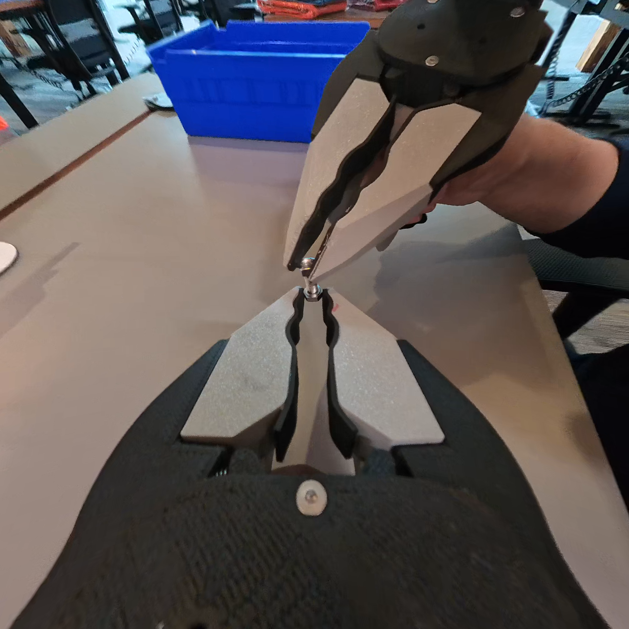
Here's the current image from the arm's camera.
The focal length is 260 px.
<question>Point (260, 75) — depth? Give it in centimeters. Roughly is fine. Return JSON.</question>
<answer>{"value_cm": 34}</answer>
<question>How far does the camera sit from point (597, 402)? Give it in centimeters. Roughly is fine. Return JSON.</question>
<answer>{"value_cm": 23}</answer>
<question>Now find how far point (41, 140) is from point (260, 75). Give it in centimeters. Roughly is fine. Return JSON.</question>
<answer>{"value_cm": 40}</answer>
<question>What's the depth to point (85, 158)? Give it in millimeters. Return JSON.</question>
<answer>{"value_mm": 398}</answer>
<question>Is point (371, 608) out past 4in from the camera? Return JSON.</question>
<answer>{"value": false}</answer>
